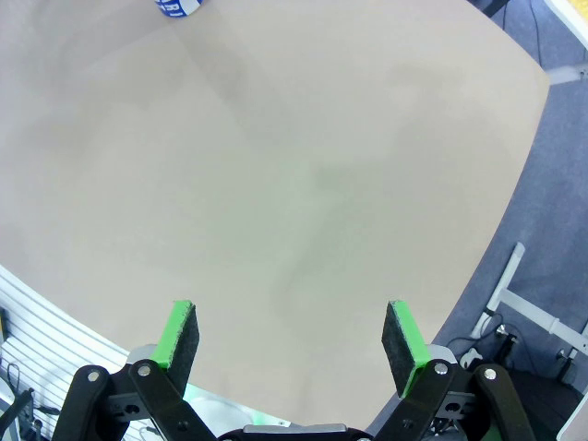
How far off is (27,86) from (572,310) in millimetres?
2370

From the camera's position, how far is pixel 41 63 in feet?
0.980

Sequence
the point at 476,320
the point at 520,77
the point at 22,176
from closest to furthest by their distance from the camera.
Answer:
the point at 22,176, the point at 520,77, the point at 476,320

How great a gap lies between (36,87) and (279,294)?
15.62 inches

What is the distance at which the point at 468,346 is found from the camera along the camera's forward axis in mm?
1378

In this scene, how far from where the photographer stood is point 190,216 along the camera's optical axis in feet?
1.125

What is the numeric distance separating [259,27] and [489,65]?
11.32 inches

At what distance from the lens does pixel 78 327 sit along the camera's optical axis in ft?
1.581

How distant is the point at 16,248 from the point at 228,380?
12.97 inches

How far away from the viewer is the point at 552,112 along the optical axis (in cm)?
124.6

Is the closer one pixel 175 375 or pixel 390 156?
pixel 175 375

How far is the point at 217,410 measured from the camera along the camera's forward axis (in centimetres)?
41.1

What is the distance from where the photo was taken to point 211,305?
0.359 meters

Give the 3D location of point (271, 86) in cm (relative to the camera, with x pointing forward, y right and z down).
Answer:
(33.1, -2.3, -14.0)

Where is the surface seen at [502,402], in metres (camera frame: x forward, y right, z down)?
(0.070, 0.058, 0.050)

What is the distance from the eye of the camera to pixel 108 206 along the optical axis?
333mm

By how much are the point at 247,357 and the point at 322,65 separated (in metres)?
0.342

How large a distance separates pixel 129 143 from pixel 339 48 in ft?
0.816

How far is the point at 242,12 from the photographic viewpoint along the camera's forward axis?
315 millimetres

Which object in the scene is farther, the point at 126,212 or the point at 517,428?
the point at 126,212

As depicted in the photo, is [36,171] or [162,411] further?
[36,171]

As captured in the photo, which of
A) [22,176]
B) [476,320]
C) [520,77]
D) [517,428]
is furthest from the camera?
[476,320]

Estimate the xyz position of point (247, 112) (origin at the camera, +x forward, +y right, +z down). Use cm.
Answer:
(33.2, -4.8, -11.2)
